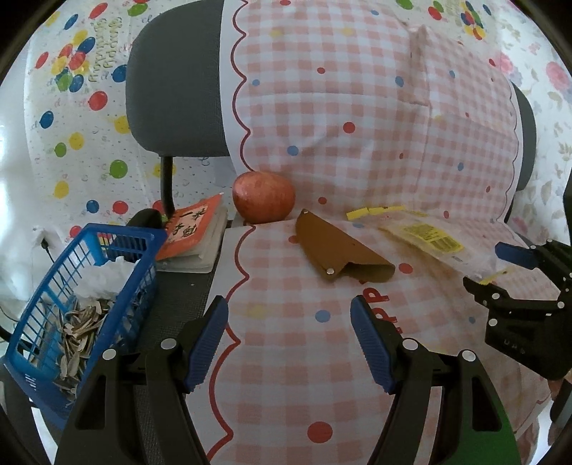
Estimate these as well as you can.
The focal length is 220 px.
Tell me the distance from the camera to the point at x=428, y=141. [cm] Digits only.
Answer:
25.3
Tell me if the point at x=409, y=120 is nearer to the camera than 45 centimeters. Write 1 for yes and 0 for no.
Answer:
1
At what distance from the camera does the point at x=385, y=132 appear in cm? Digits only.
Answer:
23.9
